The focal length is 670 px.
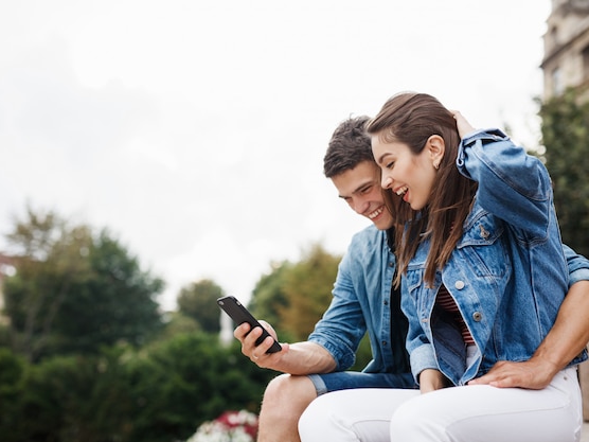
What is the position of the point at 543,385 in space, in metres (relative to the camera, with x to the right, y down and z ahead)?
(0.76, 0.50, 2.02)

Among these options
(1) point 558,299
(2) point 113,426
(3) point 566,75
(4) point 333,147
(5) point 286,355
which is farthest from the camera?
(3) point 566,75

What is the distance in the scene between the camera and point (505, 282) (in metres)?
2.17

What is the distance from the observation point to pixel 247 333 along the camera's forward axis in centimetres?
267

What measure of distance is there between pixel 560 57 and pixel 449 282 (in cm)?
3054

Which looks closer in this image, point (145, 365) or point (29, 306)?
point (145, 365)

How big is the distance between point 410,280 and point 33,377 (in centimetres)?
1616

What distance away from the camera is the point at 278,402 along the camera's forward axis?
2617 mm

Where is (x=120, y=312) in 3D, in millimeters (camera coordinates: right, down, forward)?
(-10008, 5232, 38235)

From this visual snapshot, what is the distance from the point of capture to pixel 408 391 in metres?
2.49

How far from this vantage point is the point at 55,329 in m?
36.6

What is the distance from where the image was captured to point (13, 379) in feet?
54.8

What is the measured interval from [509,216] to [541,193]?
118mm

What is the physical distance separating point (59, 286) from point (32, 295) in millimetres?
1638

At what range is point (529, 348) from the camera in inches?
83.8

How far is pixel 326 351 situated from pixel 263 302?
3872cm

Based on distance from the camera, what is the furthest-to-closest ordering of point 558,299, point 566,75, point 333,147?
1. point 566,75
2. point 333,147
3. point 558,299

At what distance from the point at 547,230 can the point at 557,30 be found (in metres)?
31.6

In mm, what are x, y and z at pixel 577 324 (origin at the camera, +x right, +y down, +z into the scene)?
(900, 330, 2117)

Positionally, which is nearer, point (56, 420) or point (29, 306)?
point (56, 420)

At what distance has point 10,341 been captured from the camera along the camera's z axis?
3310 cm

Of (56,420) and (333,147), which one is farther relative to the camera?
(56,420)

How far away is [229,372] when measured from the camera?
15662 millimetres
